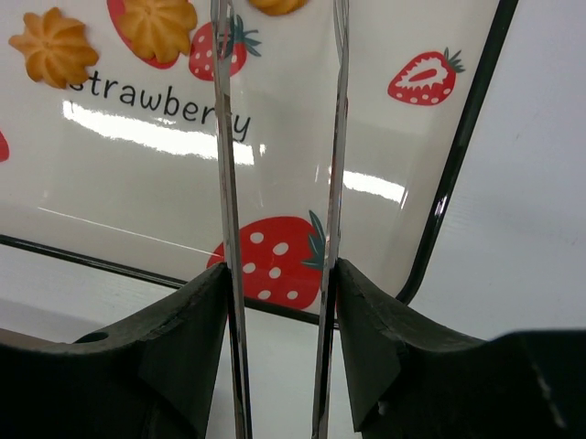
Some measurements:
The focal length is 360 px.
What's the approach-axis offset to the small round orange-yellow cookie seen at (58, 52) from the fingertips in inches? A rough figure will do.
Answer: 5
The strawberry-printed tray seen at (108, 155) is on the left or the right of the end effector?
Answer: left
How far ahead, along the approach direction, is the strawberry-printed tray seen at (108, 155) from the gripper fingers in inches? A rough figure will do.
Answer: 3
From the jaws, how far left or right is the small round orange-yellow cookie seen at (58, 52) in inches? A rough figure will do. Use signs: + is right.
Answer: -5
